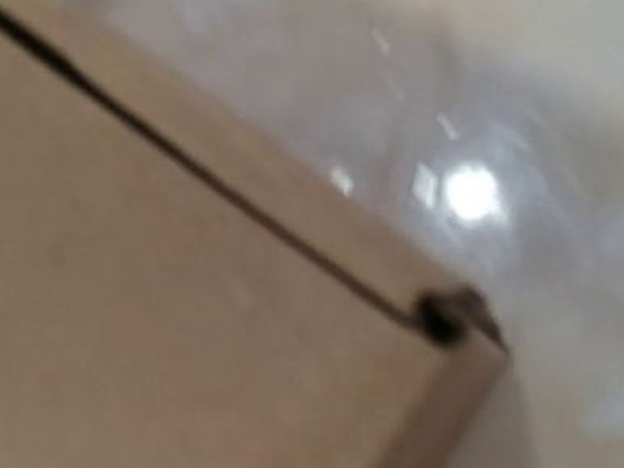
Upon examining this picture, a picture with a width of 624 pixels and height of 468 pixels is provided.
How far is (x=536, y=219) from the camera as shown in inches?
4.89

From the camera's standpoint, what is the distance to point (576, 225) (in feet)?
0.401

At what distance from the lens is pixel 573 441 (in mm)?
116

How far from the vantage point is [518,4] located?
13.2 cm

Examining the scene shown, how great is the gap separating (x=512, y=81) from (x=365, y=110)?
0.024 metres

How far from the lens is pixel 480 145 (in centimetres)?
12.9

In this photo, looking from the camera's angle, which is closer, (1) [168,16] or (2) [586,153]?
(2) [586,153]

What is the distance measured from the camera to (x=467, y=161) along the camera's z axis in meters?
0.129

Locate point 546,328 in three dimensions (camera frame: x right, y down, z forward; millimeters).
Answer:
(35, 14, 120)

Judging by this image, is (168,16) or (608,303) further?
(168,16)

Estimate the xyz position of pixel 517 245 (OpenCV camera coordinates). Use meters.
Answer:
(0.031, 0.002, 0.124)

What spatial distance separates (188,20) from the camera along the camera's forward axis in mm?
148

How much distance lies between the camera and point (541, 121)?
0.127m

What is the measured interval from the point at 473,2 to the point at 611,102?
29 mm

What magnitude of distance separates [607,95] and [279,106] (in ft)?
0.178

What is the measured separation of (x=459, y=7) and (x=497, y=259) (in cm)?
4.3
